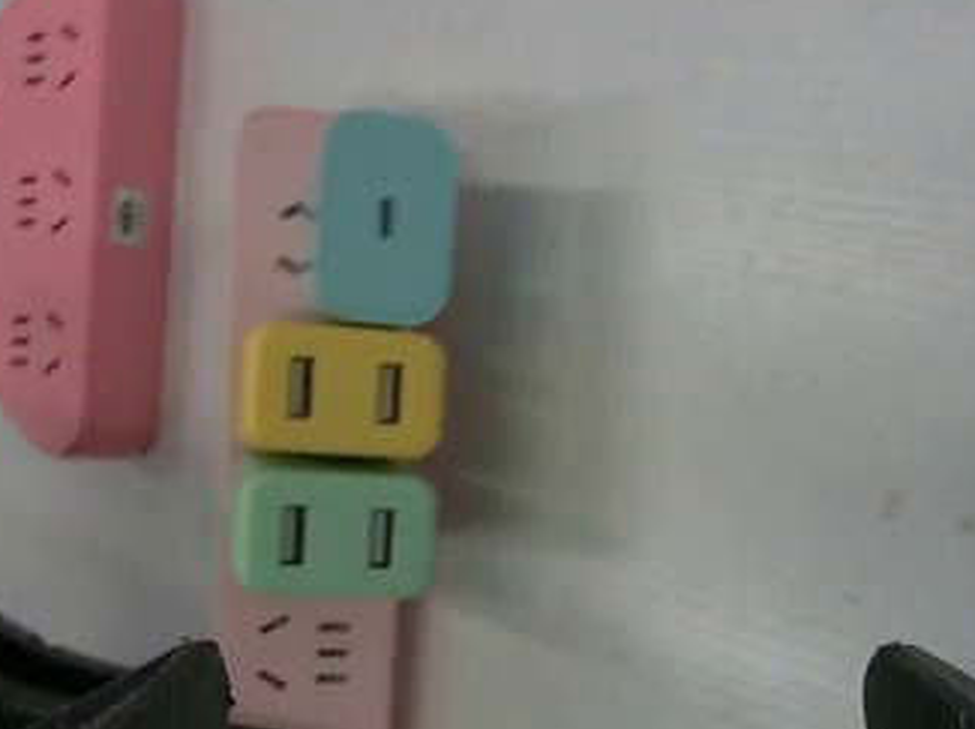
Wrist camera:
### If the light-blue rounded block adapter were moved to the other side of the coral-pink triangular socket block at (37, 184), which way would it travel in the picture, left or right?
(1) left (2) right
(1) left

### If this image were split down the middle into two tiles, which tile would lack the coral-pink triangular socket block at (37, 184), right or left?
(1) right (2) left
(1) right

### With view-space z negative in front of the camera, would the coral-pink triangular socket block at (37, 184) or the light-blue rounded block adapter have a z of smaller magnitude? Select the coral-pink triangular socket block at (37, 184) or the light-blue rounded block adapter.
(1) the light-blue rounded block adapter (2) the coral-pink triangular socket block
(1) the light-blue rounded block adapter

